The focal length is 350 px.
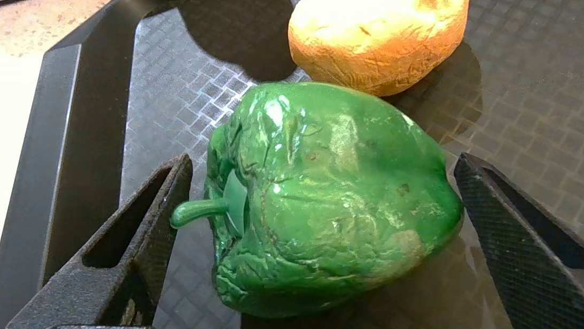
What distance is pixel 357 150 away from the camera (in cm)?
9.0

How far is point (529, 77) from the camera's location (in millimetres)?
178

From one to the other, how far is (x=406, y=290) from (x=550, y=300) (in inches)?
3.05

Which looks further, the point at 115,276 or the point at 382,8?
the point at 382,8

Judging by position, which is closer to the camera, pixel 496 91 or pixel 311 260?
pixel 311 260

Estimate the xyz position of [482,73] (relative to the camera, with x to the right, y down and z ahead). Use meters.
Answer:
(0.102, -0.049, 0.184)

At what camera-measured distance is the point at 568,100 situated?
169 mm

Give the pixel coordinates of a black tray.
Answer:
(87, 114)

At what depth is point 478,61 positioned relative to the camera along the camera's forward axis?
187mm

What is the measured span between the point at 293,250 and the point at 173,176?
0.151ft

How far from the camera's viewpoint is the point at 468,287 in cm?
14.0

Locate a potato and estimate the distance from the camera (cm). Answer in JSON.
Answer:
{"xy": [381, 30], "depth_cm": 14.4}

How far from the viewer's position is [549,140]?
0.162 m

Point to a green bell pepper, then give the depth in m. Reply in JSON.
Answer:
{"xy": [321, 194], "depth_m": 0.082}

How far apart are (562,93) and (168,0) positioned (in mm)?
246

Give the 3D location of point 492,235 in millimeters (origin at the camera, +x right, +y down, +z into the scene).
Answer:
(55, 19, 93)

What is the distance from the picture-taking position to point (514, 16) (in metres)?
0.197

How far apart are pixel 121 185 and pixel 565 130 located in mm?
228

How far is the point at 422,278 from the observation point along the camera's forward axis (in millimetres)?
145

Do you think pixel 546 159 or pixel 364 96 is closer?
pixel 364 96
